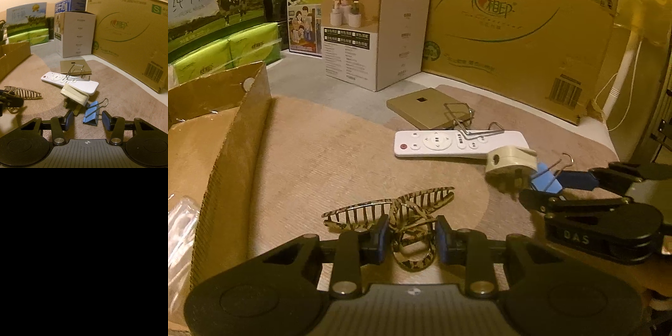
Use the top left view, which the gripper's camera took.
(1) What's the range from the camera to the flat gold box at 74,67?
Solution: 0.284 metres
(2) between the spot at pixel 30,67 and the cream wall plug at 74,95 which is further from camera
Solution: the spot at pixel 30,67
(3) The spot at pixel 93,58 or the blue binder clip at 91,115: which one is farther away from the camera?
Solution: the spot at pixel 93,58
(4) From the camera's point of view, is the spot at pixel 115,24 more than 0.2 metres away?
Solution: yes
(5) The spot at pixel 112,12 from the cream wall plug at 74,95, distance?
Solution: 0.311 metres
